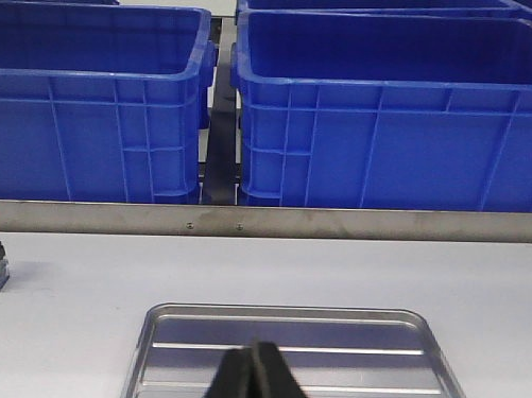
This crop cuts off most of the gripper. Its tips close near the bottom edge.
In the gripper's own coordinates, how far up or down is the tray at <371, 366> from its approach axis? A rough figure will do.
16 centimetres down
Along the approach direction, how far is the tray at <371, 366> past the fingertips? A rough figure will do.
about 25 centimetres
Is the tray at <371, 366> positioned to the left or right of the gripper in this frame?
right
